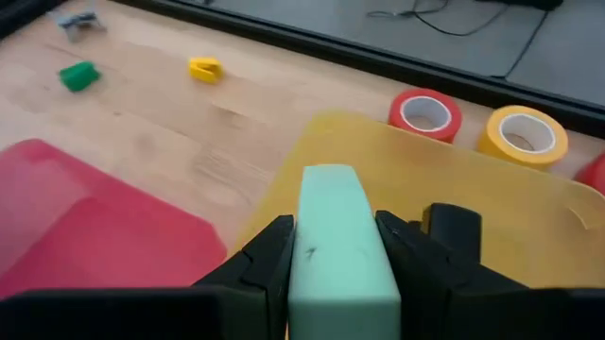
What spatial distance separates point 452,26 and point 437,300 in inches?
81.78

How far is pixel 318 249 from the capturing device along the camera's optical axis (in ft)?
0.28

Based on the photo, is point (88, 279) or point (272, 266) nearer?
point (272, 266)

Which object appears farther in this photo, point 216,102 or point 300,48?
point 300,48

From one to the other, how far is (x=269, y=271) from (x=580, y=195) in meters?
0.20

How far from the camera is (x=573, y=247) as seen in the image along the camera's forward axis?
0.602 ft

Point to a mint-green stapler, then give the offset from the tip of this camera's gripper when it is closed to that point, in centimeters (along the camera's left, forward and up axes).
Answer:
(329, 204), offset (0.1, 0.2, 0.7)

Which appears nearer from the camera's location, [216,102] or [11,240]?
[11,240]

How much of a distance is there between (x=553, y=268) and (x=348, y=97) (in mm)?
217

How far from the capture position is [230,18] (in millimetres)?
383

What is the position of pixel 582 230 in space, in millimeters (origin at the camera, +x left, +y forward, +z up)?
(-163, 177, -34)

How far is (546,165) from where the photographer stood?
0.774 feet

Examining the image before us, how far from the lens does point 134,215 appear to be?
0.24m

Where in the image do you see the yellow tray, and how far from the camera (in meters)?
(378, 175), 0.239 meters

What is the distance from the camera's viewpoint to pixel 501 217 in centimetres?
20.8

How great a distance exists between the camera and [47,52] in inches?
15.49

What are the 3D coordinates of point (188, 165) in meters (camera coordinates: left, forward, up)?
(0.106, 0.281, 0.006)

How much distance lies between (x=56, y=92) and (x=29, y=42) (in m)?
0.13

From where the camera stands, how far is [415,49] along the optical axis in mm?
1625
